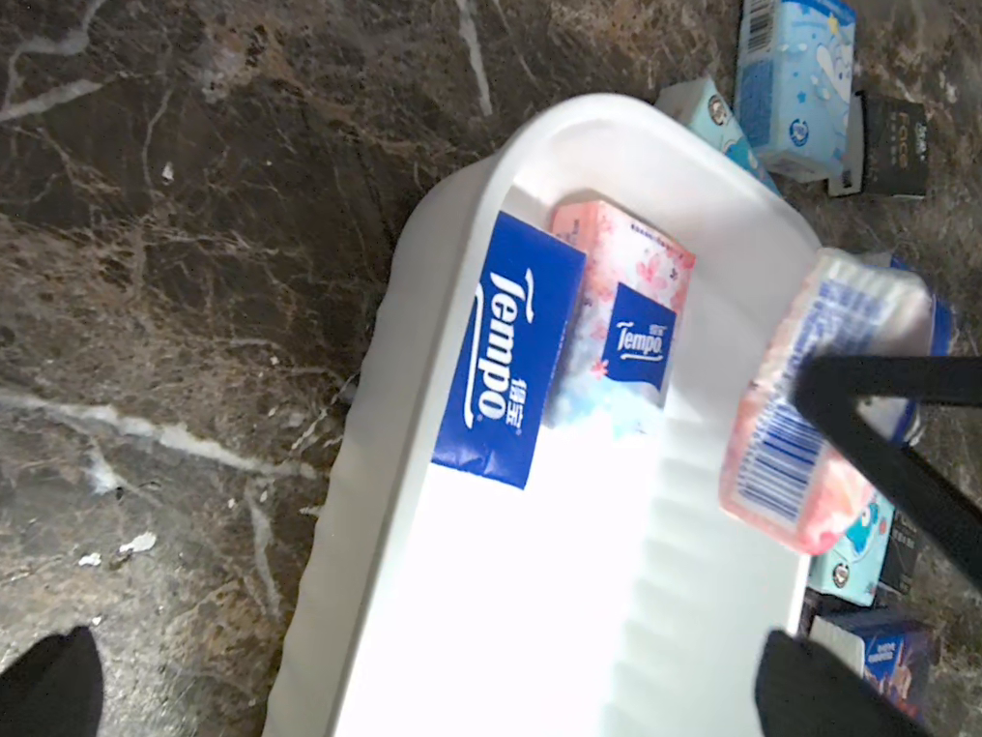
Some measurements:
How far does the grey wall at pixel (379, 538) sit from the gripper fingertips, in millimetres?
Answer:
Not in this picture
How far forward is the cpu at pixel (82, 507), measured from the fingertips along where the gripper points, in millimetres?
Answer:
Cpu not visible
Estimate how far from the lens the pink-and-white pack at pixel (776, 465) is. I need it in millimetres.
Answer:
173 mm
